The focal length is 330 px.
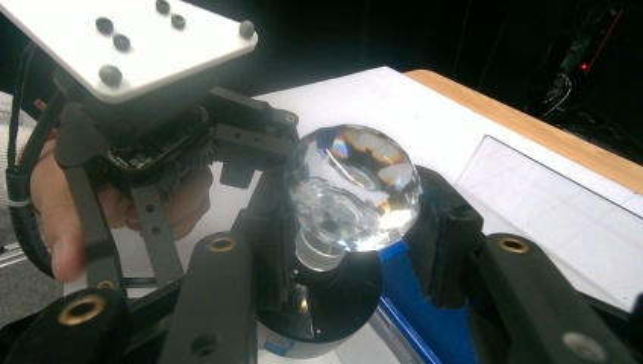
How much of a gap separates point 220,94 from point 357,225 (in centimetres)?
12.3

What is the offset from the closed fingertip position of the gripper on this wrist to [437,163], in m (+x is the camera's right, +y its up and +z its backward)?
(0.121, 0.027, -0.255)

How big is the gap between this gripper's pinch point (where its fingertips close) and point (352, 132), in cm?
3.0

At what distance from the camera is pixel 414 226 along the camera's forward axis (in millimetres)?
92

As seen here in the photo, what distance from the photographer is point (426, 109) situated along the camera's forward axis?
465 millimetres

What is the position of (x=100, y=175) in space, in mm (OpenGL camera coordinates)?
(-94, 3, -141)

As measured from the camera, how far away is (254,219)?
2.92 inches

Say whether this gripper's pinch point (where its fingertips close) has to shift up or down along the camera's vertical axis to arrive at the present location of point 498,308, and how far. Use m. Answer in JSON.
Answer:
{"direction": "down", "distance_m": 0.016}

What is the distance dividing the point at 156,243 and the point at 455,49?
1506mm

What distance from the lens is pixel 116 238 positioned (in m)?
0.278

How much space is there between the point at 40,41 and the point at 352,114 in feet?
1.237

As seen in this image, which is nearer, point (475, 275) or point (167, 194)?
point (475, 275)

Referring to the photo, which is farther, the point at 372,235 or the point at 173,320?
the point at 372,235

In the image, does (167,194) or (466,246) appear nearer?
(466,246)

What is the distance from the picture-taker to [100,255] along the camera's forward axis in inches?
4.55

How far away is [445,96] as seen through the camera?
0.536 m

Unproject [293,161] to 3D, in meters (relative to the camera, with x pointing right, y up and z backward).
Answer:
(-0.007, 0.005, -0.088)

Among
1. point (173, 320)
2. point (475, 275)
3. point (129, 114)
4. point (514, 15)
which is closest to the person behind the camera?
point (173, 320)

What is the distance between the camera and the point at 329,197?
0.253 ft

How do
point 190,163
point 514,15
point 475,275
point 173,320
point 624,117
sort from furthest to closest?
point 624,117 > point 514,15 > point 190,163 > point 475,275 > point 173,320

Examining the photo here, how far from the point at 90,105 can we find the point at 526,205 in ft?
0.825

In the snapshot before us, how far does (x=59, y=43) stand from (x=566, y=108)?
6.939ft

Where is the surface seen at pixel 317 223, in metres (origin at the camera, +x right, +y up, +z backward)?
(-0.001, -0.010, -0.077)

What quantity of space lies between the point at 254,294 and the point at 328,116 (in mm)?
401

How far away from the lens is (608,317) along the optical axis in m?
0.060

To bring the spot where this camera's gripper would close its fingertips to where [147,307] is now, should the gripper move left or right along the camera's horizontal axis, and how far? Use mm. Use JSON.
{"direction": "left", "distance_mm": 42}

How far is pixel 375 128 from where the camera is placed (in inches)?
16.69
